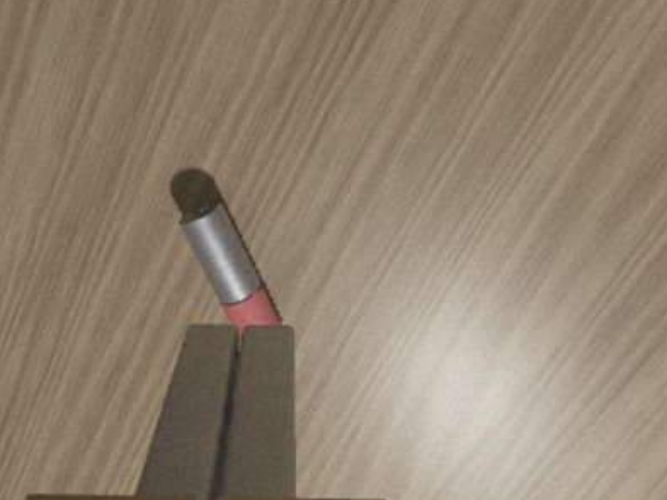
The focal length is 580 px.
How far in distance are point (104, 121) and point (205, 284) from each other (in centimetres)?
7.6

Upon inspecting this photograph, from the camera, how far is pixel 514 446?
281mm

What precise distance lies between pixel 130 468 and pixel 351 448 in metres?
0.105

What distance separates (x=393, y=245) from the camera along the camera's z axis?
239 millimetres

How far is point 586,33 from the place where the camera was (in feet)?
0.699

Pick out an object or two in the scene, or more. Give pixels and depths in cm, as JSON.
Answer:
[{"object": "battery", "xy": [227, 266], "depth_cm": 21.9}]

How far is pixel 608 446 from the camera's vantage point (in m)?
0.284

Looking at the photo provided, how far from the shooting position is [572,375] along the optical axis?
26.8 cm

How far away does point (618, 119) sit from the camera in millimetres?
226

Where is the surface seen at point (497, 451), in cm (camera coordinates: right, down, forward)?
(7.5, 9.3, 28.2)

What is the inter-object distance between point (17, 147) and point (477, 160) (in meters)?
0.177

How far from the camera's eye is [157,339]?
249 mm

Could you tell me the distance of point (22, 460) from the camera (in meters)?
0.269

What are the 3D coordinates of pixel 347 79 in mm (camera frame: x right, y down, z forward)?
(5, -63, 213)
